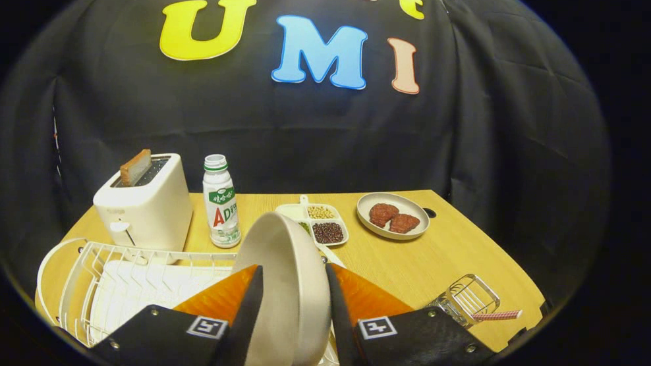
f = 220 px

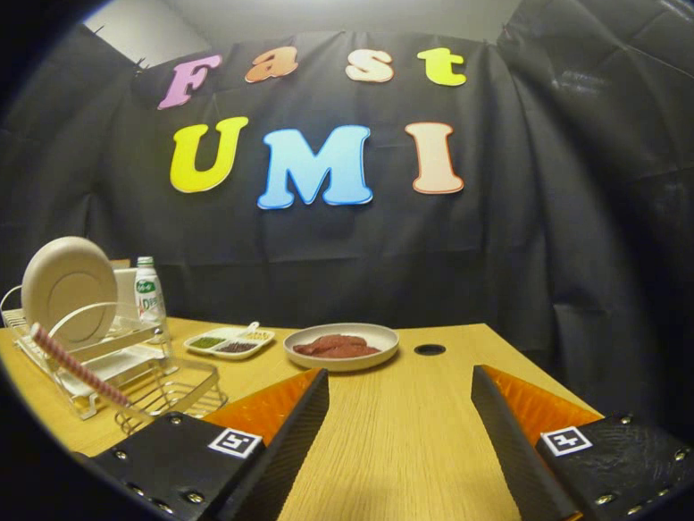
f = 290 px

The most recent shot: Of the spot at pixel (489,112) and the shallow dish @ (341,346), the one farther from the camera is the spot at pixel (489,112).
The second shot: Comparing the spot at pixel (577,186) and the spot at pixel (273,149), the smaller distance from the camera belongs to the spot at pixel (577,186).
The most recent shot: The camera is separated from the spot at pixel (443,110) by 85 cm.
